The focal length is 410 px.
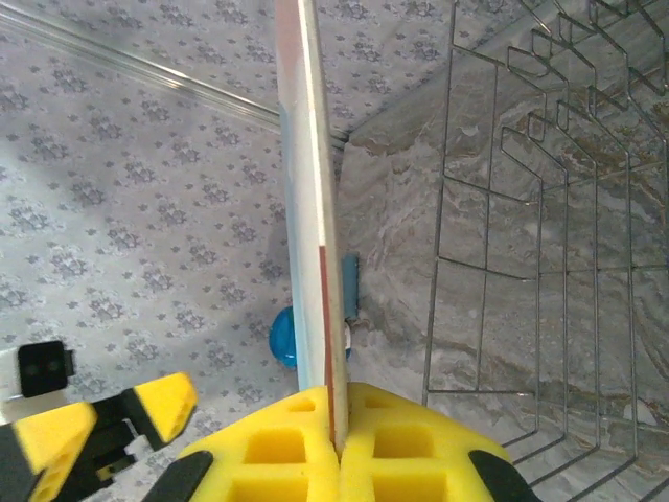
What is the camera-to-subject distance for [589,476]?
324 mm

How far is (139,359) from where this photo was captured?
657mm

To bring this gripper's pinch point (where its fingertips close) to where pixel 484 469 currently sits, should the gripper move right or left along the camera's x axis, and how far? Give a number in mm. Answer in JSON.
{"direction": "right", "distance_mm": 20}

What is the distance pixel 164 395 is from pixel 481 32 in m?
0.575

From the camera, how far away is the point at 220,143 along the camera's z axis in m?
0.764

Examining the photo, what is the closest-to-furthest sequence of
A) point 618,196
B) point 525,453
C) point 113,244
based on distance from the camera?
point 618,196 → point 525,453 → point 113,244

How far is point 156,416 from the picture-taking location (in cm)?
35.4

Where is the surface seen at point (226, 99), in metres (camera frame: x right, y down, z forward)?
(-0.205, -0.284, 0.762)

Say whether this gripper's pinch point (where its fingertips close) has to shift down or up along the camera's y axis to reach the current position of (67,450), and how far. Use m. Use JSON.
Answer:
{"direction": "down", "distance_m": 0.085}

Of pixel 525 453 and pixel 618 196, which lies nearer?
pixel 618 196

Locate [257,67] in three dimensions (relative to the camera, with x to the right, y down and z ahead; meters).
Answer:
(-0.132, -0.311, 0.686)

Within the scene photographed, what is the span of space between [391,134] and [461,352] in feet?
1.283

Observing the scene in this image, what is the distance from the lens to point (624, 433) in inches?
12.18

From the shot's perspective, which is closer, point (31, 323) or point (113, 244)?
point (31, 323)

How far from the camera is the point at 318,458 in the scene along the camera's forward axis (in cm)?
6.2

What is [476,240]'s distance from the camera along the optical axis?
0.479m

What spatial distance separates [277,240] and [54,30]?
1.607 feet

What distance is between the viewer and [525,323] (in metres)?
0.401

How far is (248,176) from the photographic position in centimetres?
78.5

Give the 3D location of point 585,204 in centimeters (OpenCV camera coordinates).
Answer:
(23.0, -4.3, 37.3)

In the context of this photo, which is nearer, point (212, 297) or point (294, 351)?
point (294, 351)

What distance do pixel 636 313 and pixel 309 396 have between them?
1.113 ft

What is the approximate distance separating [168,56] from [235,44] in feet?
0.455

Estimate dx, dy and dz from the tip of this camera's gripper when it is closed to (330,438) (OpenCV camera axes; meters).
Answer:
(-0.002, -0.004, -0.026)

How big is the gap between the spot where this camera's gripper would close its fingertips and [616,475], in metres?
0.296

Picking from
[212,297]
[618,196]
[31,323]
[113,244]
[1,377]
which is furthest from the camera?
[212,297]

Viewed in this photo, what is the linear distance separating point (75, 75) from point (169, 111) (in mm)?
148
